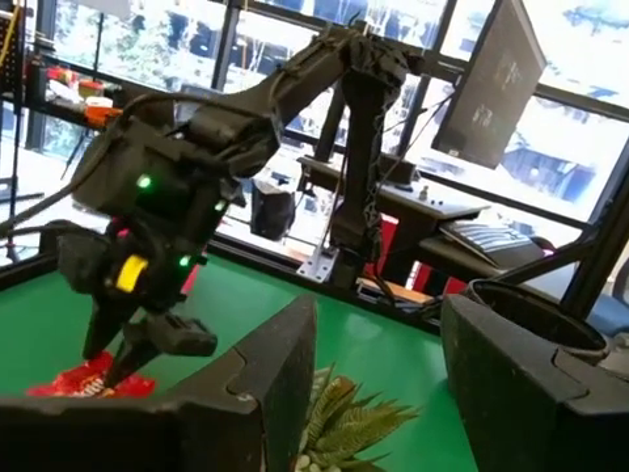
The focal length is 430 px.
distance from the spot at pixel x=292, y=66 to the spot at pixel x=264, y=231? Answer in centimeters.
288.4 cm

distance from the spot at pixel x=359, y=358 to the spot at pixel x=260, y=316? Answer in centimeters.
15.0 cm

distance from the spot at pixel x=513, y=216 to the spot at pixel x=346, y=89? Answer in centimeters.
315.5 cm

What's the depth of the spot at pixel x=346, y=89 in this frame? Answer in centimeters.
56.5 cm

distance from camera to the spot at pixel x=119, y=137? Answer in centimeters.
32.7 cm

